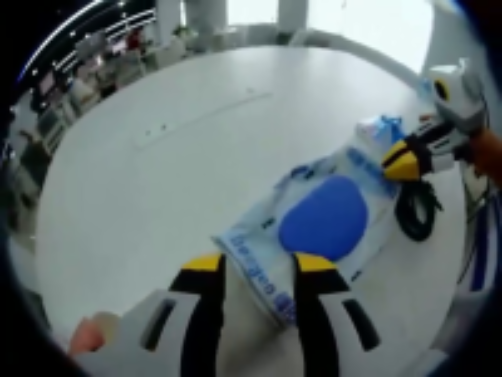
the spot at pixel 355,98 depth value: 35 cm
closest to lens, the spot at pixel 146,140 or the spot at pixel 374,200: the spot at pixel 374,200
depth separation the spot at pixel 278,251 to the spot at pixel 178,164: 7 cm
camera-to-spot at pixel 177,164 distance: 21 cm
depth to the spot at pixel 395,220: 16 cm
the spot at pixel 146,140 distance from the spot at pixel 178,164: 11 cm
